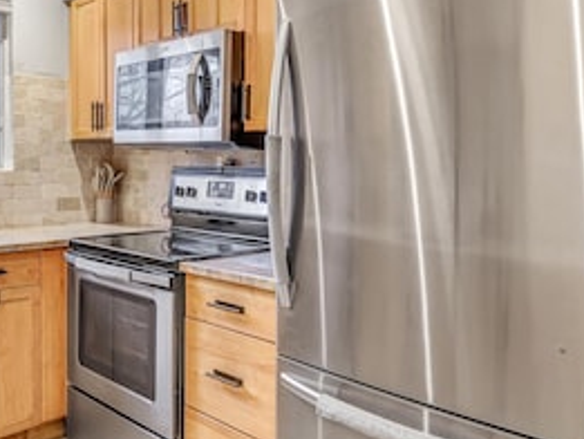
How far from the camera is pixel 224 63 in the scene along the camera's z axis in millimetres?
2488

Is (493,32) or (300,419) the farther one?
(300,419)

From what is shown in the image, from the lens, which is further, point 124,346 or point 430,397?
point 124,346

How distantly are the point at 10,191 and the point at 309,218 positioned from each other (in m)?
2.21

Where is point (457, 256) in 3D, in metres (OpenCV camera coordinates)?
(0.35, 0.08, 1.46)

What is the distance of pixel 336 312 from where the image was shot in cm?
171

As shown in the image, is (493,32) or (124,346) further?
(124,346)

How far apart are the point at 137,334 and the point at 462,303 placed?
1415 mm

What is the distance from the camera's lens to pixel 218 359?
2209 mm

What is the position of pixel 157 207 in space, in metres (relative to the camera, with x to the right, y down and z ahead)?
(-0.74, -0.07, 3.47)

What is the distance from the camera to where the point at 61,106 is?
3527mm

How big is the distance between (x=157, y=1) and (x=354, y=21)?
64.5 inches

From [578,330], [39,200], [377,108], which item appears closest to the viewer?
[578,330]

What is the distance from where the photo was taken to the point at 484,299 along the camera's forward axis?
142 centimetres

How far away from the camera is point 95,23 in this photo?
3318mm

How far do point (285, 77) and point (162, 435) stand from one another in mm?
1402

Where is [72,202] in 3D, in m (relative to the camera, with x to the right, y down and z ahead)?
(-1.27, -0.10, 3.59)

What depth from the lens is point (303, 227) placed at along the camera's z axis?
1778 millimetres

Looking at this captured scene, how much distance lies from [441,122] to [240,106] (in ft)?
4.04

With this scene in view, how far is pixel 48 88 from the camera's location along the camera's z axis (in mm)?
3461

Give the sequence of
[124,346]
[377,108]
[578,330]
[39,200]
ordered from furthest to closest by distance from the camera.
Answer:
[39,200]
[124,346]
[377,108]
[578,330]

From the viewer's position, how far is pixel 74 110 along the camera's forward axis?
3499 millimetres

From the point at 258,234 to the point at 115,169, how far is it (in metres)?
1.37
